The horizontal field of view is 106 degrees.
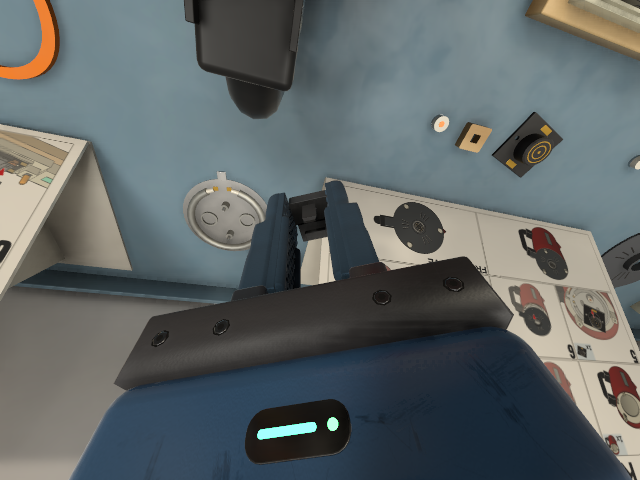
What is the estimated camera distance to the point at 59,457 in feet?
0.743

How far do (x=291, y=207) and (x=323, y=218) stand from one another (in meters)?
0.021

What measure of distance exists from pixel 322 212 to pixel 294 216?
1.8 cm

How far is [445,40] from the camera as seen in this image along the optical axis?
22.0cm

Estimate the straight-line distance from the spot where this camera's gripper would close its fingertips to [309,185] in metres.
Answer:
0.155

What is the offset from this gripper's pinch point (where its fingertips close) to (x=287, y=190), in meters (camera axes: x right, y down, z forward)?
(-0.034, -0.041, 0.150)

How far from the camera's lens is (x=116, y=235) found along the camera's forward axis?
1.060 ft

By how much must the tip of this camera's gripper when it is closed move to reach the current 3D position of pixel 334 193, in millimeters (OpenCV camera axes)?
(14, -4, -24)

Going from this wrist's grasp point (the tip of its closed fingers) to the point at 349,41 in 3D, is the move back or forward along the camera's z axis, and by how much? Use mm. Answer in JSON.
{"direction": "forward", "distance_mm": 64}

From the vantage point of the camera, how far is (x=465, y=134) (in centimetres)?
26.4

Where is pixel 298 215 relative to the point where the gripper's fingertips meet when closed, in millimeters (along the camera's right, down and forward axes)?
(-7, 6, -2)

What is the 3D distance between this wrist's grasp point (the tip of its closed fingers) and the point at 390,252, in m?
0.151

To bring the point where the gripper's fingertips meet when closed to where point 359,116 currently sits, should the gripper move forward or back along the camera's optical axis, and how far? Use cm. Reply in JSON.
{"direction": "forward", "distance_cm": 10.3}

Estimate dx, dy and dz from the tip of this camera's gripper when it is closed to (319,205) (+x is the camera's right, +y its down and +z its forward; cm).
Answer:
(0.6, 0.0, -0.5)

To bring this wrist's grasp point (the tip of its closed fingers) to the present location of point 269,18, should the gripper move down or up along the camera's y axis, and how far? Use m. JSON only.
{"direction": "up", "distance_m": 0.046}

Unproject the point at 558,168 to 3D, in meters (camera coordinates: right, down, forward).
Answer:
(0.303, -0.091, 0.306)

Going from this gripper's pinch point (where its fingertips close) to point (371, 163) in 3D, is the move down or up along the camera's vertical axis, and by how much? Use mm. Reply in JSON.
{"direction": "up", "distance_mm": 70}

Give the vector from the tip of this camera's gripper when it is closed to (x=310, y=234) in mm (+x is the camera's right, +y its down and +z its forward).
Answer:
(0, 17, 1)

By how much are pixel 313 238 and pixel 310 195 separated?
0.027m

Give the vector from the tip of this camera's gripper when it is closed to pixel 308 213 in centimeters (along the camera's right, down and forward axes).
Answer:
(0.0, 0.6, -1.4)
